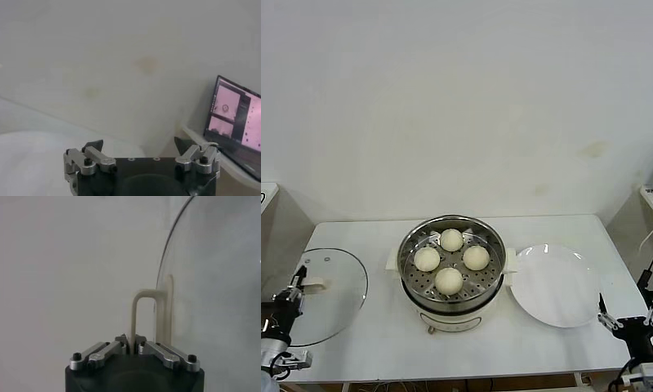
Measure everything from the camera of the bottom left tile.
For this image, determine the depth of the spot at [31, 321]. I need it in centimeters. 59.2
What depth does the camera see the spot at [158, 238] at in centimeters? 58.5
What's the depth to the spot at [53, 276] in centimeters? 58.4
